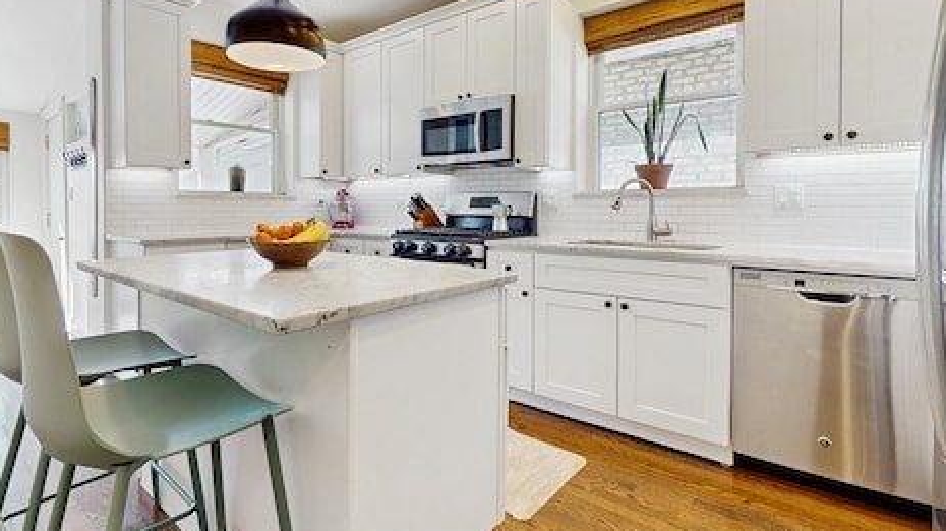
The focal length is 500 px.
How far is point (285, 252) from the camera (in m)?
1.621
